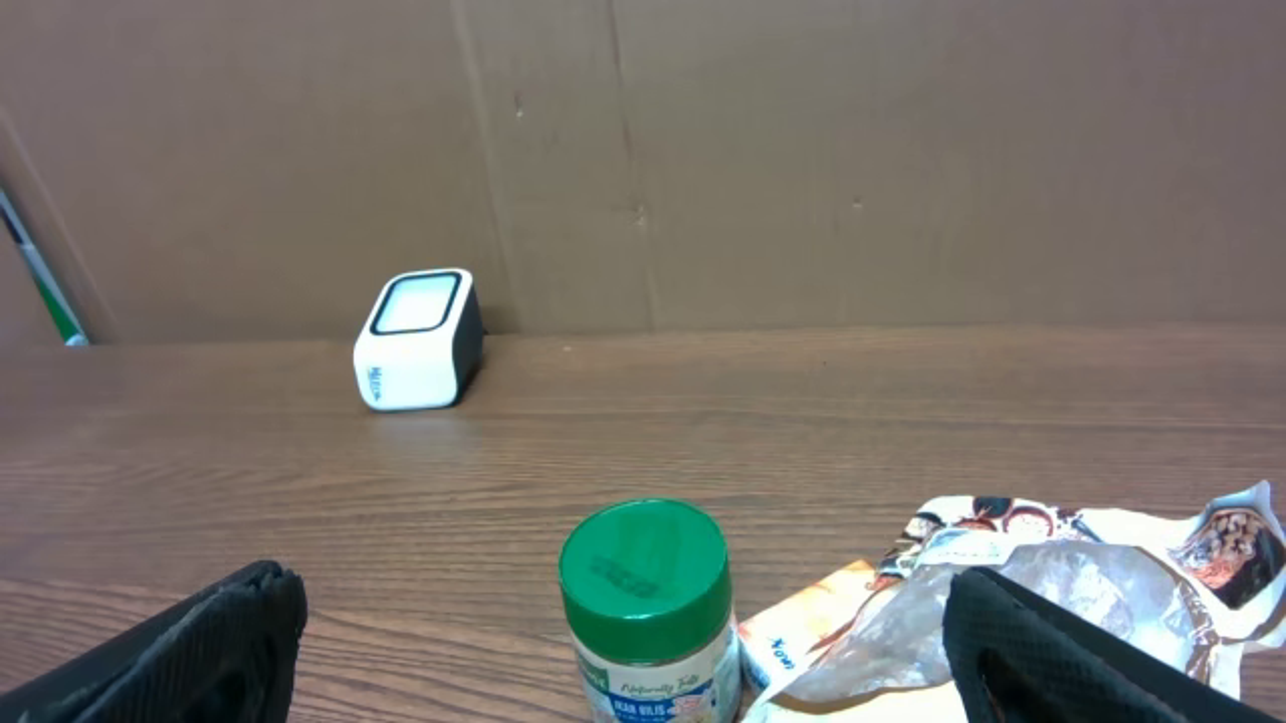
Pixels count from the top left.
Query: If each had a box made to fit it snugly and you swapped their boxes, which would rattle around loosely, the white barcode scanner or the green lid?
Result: the green lid
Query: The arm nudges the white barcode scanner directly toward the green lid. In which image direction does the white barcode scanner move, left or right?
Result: right
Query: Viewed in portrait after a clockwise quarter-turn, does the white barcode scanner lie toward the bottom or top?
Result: top
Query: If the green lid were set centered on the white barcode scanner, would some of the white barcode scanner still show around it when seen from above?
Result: yes
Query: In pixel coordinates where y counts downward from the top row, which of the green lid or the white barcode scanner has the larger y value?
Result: the green lid
